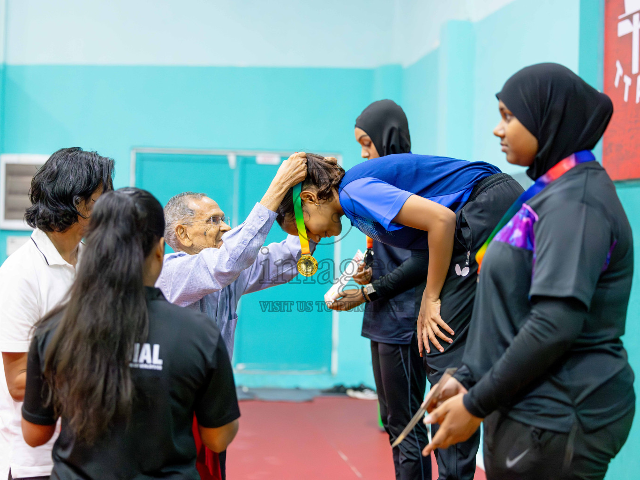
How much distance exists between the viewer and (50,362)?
1.15 meters

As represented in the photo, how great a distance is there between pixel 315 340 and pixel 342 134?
78.0 inches

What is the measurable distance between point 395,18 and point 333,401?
359 cm

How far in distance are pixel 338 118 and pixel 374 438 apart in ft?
9.65

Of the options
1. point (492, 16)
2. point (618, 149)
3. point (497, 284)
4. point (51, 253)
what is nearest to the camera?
point (497, 284)

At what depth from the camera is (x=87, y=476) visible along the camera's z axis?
3.75 ft

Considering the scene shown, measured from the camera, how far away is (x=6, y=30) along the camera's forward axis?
17.2ft

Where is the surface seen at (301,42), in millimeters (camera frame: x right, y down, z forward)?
(-173, -1877, 5388)

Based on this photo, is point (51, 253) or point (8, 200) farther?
point (8, 200)

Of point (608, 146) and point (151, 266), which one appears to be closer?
point (151, 266)

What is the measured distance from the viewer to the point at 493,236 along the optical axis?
52.8 inches

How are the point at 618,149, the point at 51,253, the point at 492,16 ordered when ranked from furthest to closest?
the point at 492,16, the point at 618,149, the point at 51,253

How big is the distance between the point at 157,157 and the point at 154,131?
241 mm

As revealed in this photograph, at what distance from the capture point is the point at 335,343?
17.7 ft

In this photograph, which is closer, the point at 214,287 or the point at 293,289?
the point at 214,287

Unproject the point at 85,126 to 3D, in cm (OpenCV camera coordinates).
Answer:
(-219, -106, 532)

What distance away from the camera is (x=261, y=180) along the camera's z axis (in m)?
5.37

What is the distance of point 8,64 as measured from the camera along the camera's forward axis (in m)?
5.27

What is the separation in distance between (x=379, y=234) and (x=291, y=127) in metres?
3.67

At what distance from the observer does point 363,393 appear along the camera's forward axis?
508 cm

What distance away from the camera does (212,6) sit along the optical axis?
17.5 feet

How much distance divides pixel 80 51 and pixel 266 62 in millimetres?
1716

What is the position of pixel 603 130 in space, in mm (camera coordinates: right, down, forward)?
(631, -244, 1245)
